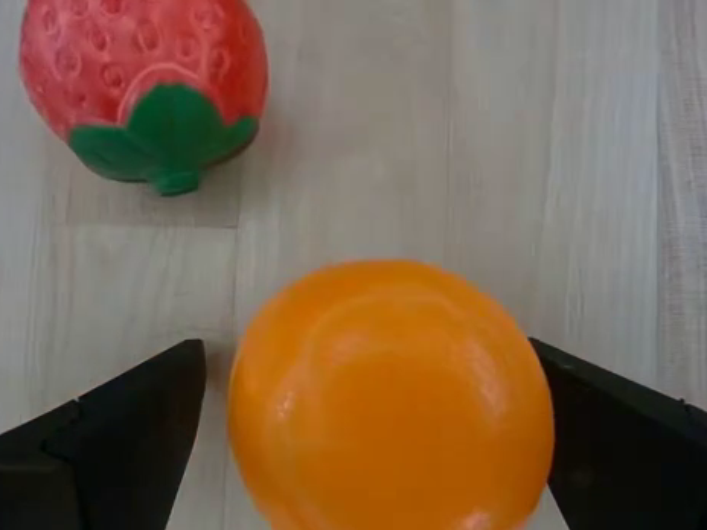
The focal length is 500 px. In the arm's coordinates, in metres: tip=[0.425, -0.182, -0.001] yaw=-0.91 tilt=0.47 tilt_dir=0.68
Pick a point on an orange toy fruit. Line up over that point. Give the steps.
Orange toy fruit: pixel (392, 408)
Going straight down, the gripper lands at: (346, 364)
Gap right in the image ≈ 0.003 m
Gap up in the image ≈ -0.004 m
Image right, in the arm's axes = (cos(yaw), sin(yaw)) = (cos(-0.91), sin(-0.91)) = (0.614, -0.790)
Image up, in the arm's axes = (-sin(yaw), cos(yaw)) = (0.790, 0.614)
Move = gap right · image right + gap up · image up = 0.003 · (0.614, -0.790) + (-0.004) · (0.790, 0.614) = (-0.001, -0.005) m
Target = tip + move = (0.425, -0.182) + (-0.001, -0.005) = (0.424, -0.187) m
Length of the move = √((-0.001)² + (-0.005)²) = 0.005 m
Already lined up (within 0.02 m)? 0.005 < 0.02, so yes
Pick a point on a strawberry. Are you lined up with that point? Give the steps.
Strawberry: pixel (145, 69)
Going straight down, the gripper lands at: (346, 364)
Gap right in the image ≈ -0.033 m
Gap up in the image ≈ 0.046 m
Image right, in the arm's axes = (cos(yaw), sin(yaw)) = (cos(-0.91), sin(-0.91)) = (0.614, -0.790)
Image up, in the arm's axes = (-sin(yaw), cos(yaw)) = (0.790, 0.614)
Move = gap right · image right + gap up · image up = -0.033 · (0.614, -0.790) + 0.046 · (0.790, 0.614) = (0.016, 0.054) m
Target = tip + move = (0.425, -0.182) + (0.016, 0.054) = (0.441, -0.128) m
Length of the move = √(0.016² + 0.054²) = 0.056 m
Lined up (within 0.02 m)? 0.056 ≥ 0.02, so no
